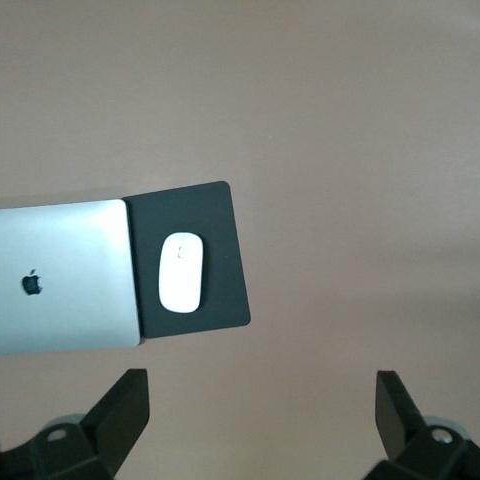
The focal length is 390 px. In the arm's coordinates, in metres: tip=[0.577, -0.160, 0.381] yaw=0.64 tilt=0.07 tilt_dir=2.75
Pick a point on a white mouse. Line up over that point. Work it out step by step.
White mouse: at (181, 252)
Going straight down, the gripper lands at: (289, 280)
Error right in the image ≈ -0.150 m
Error up in the image ≈ 0.045 m
Image right, in the arm's axes = (cos(yaw), sin(yaw)) = (cos(0.64), sin(0.64)) = (0.802, 0.597)
Image up, in the arm's axes = (-sin(yaw), cos(yaw)) = (-0.597, 0.802)
Move = error right · image right + error up · image up = -0.150 · (0.802, 0.597) + 0.045 · (-0.597, 0.802) = (-0.147, -0.053) m
Target = tip + move = (0.577, -0.160) + (-0.147, -0.053) = (0.430, -0.213) m
Distance to move = √((-0.147)² + (-0.053)²) = 0.156 m
Lined up to begin with (within 0.02 m)? 0.156 ≥ 0.02, so no
